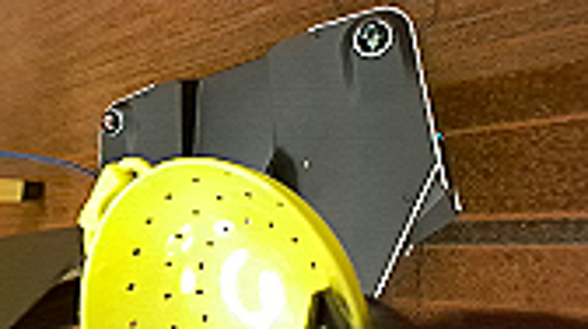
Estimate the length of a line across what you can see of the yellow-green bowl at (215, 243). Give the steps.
Physical size ≈ 10.3 cm
Opposite edges: (92, 243), (337, 243)
Apparent size = 337 − 92 = 245 px
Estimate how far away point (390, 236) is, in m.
0.403
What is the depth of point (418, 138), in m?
0.412
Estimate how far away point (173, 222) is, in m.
0.149
